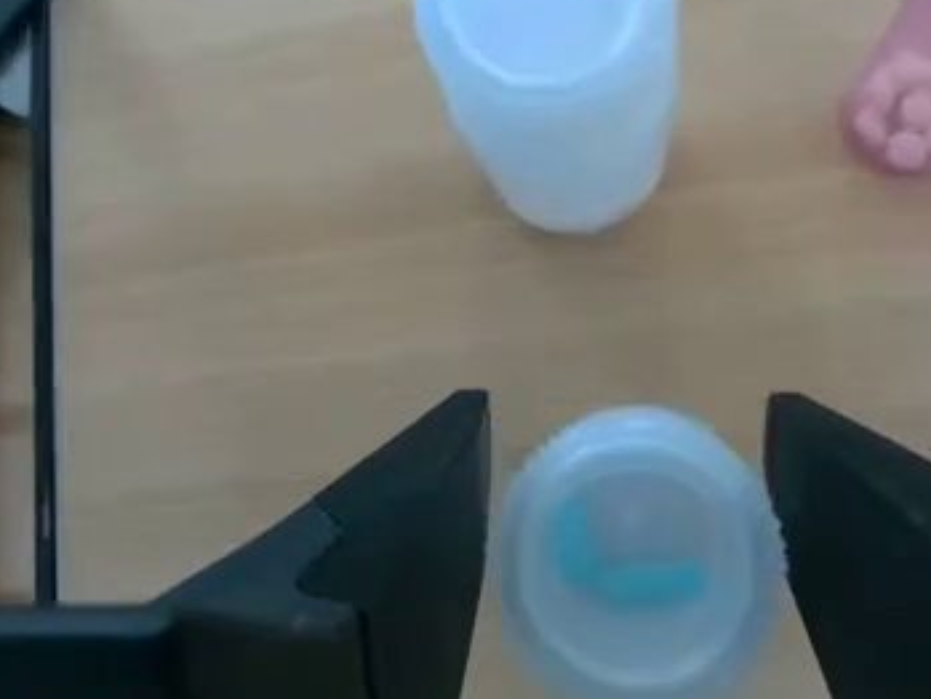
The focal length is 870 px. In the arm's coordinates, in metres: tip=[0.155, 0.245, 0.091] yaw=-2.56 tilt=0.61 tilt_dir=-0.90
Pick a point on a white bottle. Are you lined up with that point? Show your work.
White bottle: pixel (550, 44)
Going straight down, the gripper lands at: (631, 427)
Offset right in the picture ≈ -0.009 m
Offset up in the picture ≈ 0.043 m
Picture right, in the arm's axes = (cos(yaw), sin(yaw)) = (cos(-2.56), sin(-2.56)) = (-0.836, -0.549)
Picture up, in the arm's axes = (-sin(yaw), cos(yaw)) = (0.549, -0.836)
Move = offset right · picture right + offset up · picture up = -0.009 · (-0.836, -0.549) + 0.043 · (0.549, -0.836) = (0.031, -0.031) m
New position = tip + move = (0.155, 0.245) + (0.031, -0.031) = (0.186, 0.214) m
Distance to move = √(0.031² + (-0.031)²) = 0.044 m
Lined up (within 0.02 m)? 0.044 ≥ 0.02, so no
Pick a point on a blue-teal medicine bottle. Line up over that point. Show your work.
Blue-teal medicine bottle: pixel (630, 558)
Going straight down, the gripper lands at: (631, 427)
Offset right in the picture ≈ 0.000 m
Offset up in the picture ≈ -0.015 m
Picture right, in the arm's axes = (cos(yaw), sin(yaw)) = (cos(-2.56), sin(-2.56)) = (-0.836, -0.549)
Picture up, in the arm's axes = (-sin(yaw), cos(yaw)) = (0.549, -0.836)
Move = offset right · picture right + offset up · picture up = 0.000 · (-0.836, -0.549) + (-0.015) · (0.549, -0.836) = (-0.008, 0.013) m
New position = tip + move = (0.155, 0.245) + (-0.008, 0.013) = (0.147, 0.258) m
Distance to move = √((-0.008)² + 0.013²) = 0.015 m
Lined up to begin with (within 0.02 m)? 0.015 < 0.02, so yes
